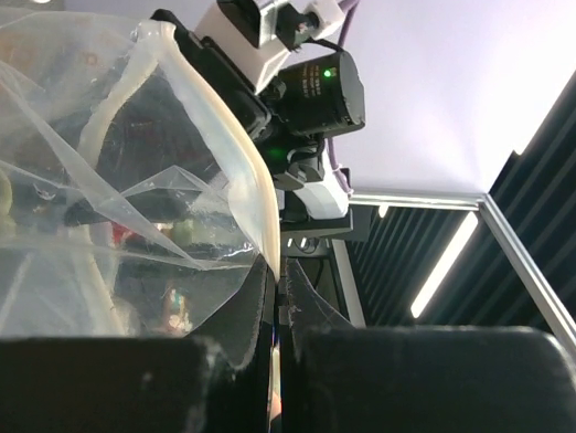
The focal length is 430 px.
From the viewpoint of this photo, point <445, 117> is 91.2 cm away.
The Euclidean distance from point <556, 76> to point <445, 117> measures 23.3 cm.
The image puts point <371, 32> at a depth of 76.4 cm.
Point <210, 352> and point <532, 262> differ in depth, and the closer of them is point <210, 352>.
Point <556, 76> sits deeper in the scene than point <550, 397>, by 84.0 cm.
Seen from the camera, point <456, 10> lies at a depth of 75.4 cm.
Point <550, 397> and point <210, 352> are 2.6 cm apart.
